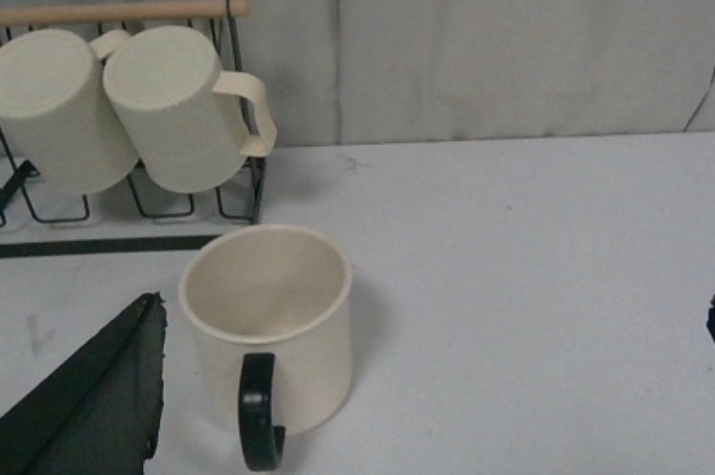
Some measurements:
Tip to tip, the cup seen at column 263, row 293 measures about 12 cm.
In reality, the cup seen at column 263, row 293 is 8 cm wide.
